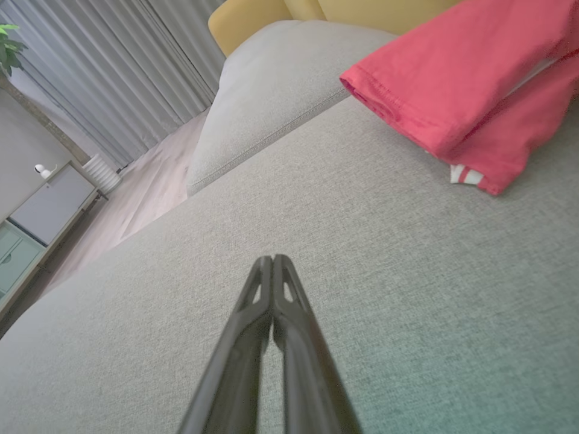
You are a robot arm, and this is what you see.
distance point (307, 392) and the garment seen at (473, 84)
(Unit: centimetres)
approximately 18.8 centimetres
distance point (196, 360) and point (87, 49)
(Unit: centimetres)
approximately 410.6 centimetres
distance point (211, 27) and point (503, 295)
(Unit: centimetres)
approximately 301.6 centimetres
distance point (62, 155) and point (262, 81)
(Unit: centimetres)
approximately 331.2 centimetres
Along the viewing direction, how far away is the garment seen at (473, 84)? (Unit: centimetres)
approximately 17.4 centimetres
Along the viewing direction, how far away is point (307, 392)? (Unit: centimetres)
approximately 5.6 centimetres
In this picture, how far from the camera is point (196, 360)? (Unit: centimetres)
approximately 18.8 centimetres
